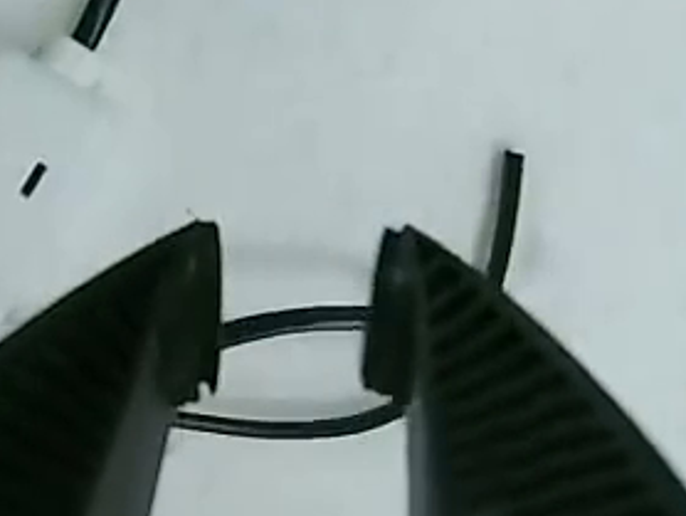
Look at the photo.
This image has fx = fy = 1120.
depth from camera for the surface at [102, 327]
Measure in centimeters. Number only.
Answer:
11.5
How much is the distance from the surface at [72, 386] to the surface at [529, 149]? Measure in centimeters. Number only.
Answer:
14.0
Find the distance between the surface at [529, 149] and the camera. Measure in centimeters. Number only.
Answer:
22.6
camera to the surface at [72, 386] distance pls
Measure in centimeters. Number only.
Answer:
10.6
How far is it from the surface at [435, 3] over to the surface at [102, 327]? Measure in centimeters. Number only.
Answer:
12.6
Estimate the distance from the camera to the surface at [652, 213]. Measure in centimeters. Number only.
Answer:
23.1
Not the pixel distance, the real one: how far is the surface at [359, 171] from the surface at [272, 146]? Measure in centimeters. Number only.
Answer:
1.8
Guess how far the surface at [359, 171] is from the lens. Measure in centimeters. Number only.
Answer:
22.5
